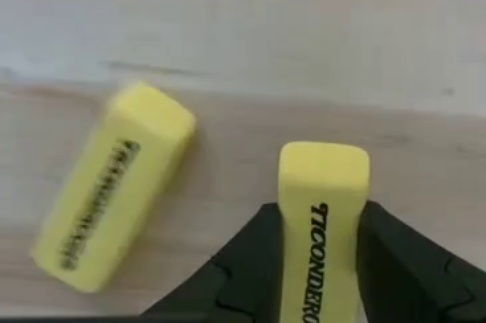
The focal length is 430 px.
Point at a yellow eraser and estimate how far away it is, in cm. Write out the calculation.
Position in the image: (142, 135)
Edge pixels: (60, 278), (165, 95)
Size in pixels = sqrt((165 - 60)^2 + (278 - 95)^2) = 211 px
Real size ≈ 5.9 cm
Depth = focal length * real size / size in pixels = 430 * 5.9 / 211 = 12.0 cm
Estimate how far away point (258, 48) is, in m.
0.118
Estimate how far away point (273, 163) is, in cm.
12.3
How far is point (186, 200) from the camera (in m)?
0.126
